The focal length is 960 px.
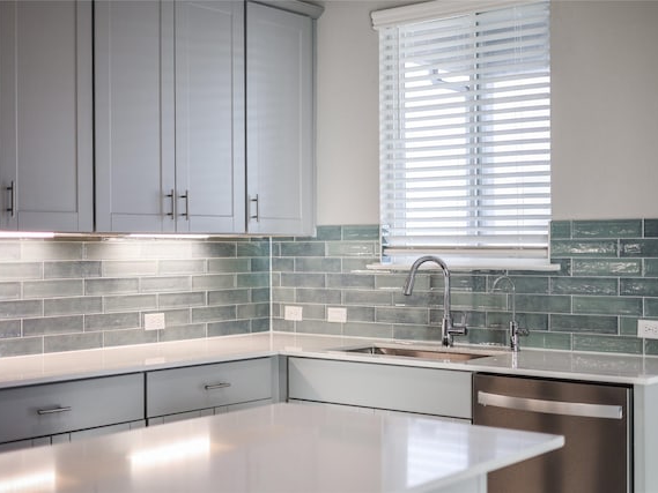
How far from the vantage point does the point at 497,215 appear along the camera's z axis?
13.7 ft

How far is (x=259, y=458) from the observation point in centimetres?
197

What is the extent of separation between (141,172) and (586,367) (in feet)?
6.17

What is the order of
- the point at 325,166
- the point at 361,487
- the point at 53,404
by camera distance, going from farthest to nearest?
the point at 325,166
the point at 53,404
the point at 361,487

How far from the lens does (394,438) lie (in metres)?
2.17

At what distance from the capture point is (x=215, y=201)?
4.17 metres

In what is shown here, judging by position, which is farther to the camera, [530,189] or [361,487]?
[530,189]

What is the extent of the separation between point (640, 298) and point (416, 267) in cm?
91

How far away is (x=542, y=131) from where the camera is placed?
4.04 m

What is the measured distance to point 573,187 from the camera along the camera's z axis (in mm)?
3926

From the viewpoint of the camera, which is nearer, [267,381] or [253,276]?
[267,381]

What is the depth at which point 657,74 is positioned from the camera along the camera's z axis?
12.2ft

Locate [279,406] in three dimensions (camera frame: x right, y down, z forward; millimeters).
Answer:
(-136, 441, 2633)

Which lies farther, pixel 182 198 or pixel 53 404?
pixel 182 198

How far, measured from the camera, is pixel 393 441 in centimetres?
214

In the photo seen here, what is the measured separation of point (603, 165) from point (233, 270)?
1878 millimetres

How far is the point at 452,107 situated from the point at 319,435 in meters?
2.43

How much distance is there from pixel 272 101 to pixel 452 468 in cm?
285

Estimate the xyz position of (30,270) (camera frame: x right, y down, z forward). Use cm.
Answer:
(-120, 10, 389)

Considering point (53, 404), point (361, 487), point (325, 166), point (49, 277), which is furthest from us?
point (325, 166)

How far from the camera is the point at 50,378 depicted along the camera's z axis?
3.22 metres

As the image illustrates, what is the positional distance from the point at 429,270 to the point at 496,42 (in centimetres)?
107

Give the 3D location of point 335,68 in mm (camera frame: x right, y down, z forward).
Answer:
(34, -867, 4668)
